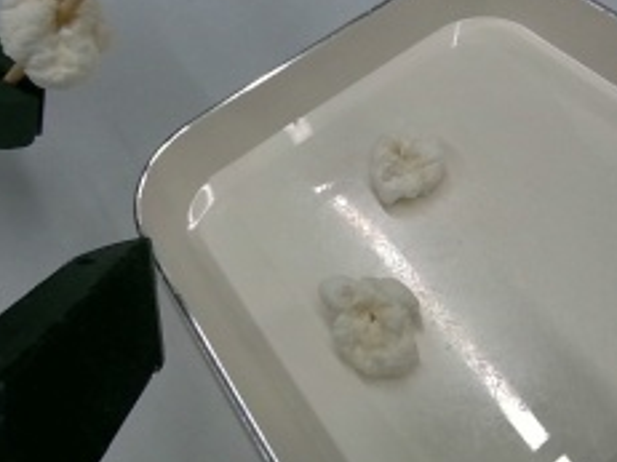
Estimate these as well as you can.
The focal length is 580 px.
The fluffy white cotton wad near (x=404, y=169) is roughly 0.02 m across.
